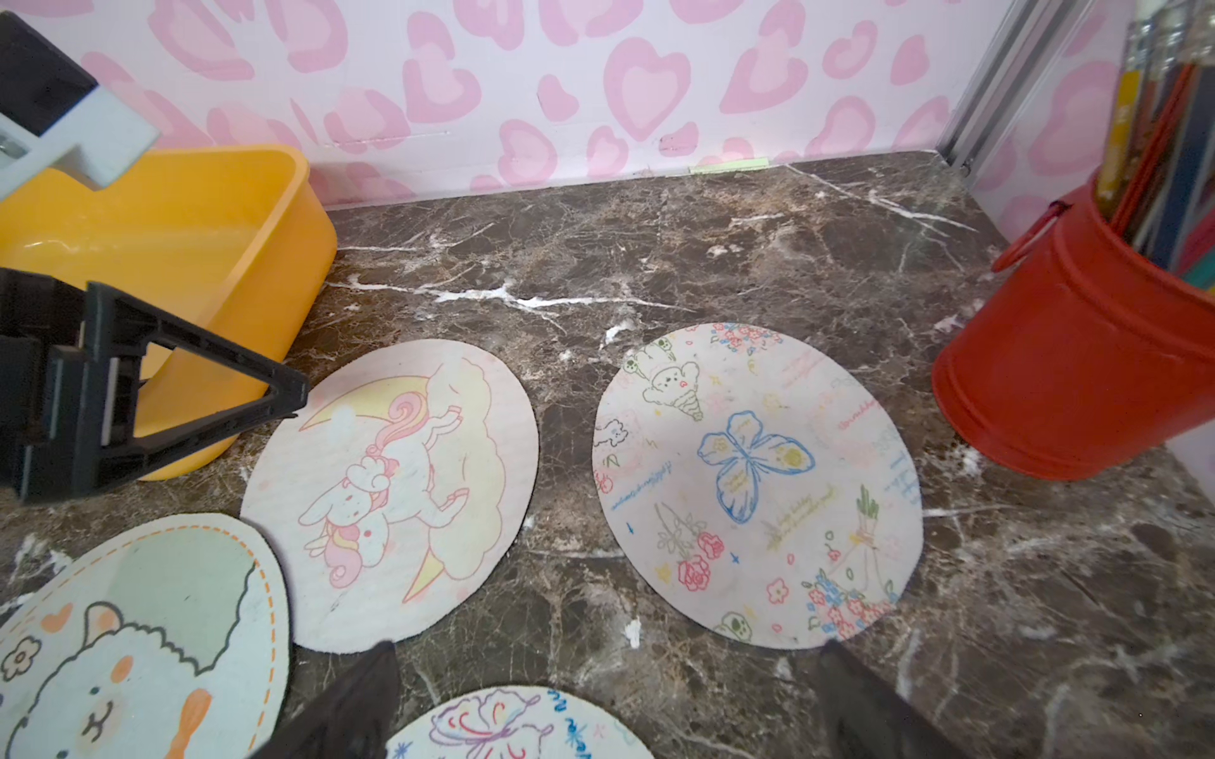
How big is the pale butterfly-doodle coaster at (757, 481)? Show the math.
Actual span: about 17.0 cm
Edges: (678, 609), (836, 363)
Apparent span = sqrt((836 - 678)^2 + (609 - 363)^2) = 292 px
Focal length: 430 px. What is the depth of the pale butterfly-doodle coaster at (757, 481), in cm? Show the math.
Distance = focal length * actual span / apparent span = 430 * 17.0 / 292 = 25.0 cm
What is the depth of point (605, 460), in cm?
24.9
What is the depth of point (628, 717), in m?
0.188
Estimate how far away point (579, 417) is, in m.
0.269
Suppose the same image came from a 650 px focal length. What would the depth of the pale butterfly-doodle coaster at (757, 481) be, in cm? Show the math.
Distance = focal length * actual span / apparent span = 650 * 17.0 / 292 = 37.8 cm
